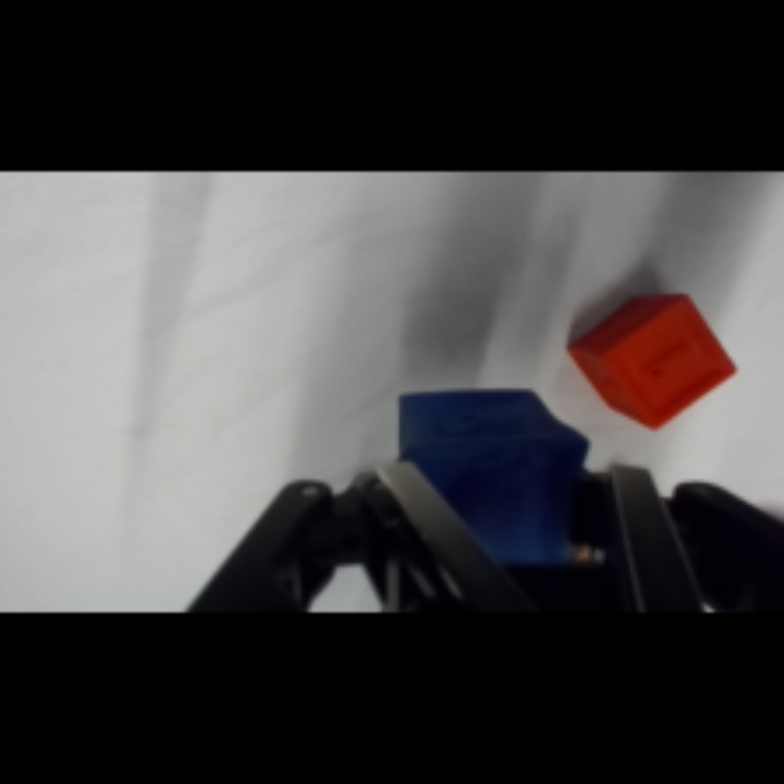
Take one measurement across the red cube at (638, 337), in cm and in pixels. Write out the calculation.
Physical span: about 8.2 cm
Edges: (610, 299), (686, 404)
Apparent span = sqrt((686 - 610)^2 + (404 - 299)^2) = 130 px
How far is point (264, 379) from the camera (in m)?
0.290
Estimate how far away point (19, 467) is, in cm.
30.6
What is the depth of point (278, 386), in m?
0.291
